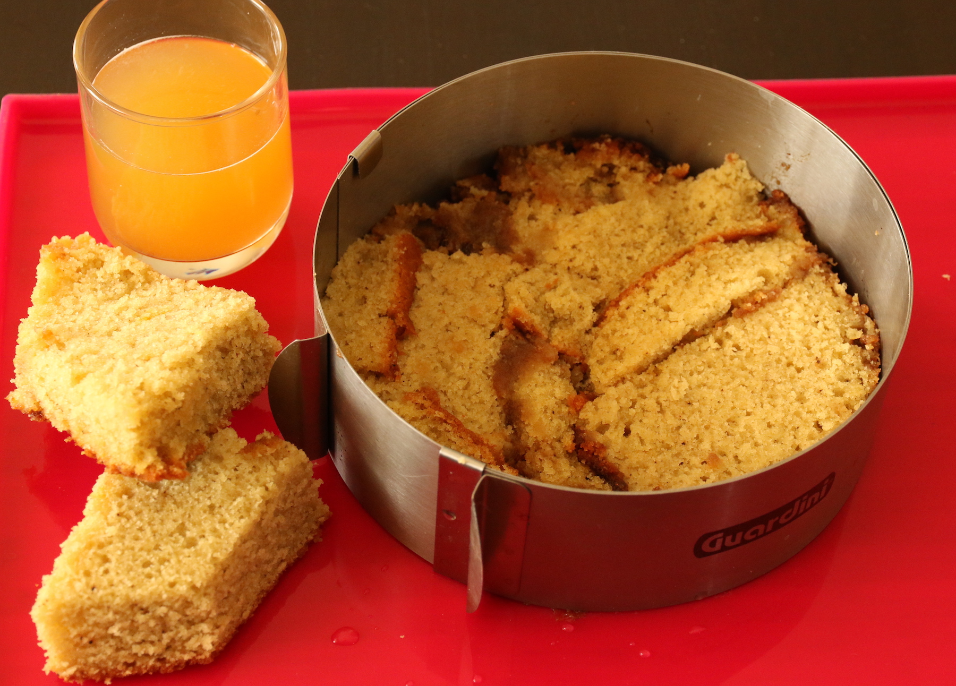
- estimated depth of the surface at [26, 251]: 64.6 cm
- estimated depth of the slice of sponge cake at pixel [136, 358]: 54.8 cm
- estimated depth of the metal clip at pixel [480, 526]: 52.6 cm
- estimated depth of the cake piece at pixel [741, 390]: 58.3 cm
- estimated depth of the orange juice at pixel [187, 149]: 58.7 cm
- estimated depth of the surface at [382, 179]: 62.9 cm
